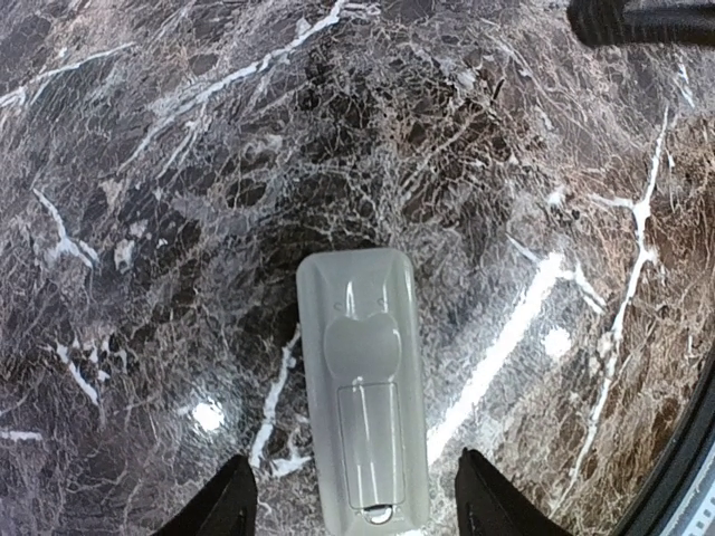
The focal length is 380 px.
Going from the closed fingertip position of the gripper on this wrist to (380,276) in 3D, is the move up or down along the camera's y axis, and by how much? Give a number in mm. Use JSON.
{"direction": "up", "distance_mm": 51}

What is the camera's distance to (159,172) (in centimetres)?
17.5

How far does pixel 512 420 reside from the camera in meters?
0.17

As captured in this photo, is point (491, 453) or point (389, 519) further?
point (491, 453)

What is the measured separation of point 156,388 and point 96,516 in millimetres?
99

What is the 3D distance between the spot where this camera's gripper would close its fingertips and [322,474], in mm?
66

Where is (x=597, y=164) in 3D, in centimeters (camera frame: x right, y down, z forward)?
(14.5, -6.1, 18.5)

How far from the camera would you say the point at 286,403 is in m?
0.17

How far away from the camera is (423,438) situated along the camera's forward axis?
152mm

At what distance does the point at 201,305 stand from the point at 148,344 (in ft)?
0.12

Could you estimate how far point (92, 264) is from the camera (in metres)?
0.17

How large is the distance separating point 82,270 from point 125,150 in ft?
0.22

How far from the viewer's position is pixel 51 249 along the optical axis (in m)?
0.17

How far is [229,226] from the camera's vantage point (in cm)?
17.4

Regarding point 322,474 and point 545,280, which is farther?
point 545,280

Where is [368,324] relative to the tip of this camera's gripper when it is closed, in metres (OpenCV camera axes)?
(0.006, -0.032, 0.058)

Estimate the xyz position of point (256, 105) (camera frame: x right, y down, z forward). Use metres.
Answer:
(-0.047, -0.084, 0.180)

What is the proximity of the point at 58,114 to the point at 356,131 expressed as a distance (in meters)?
0.18

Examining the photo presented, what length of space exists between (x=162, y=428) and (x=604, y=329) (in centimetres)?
23.7

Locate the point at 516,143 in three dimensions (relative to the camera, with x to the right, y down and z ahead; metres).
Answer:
(0.090, -0.067, 0.184)

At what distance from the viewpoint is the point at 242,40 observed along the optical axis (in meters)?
0.18

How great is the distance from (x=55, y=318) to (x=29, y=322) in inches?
0.86

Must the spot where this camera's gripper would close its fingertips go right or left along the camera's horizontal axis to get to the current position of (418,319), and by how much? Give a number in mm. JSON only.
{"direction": "right", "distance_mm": 27}

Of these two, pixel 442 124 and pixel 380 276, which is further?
pixel 442 124

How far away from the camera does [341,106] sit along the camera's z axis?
182 millimetres
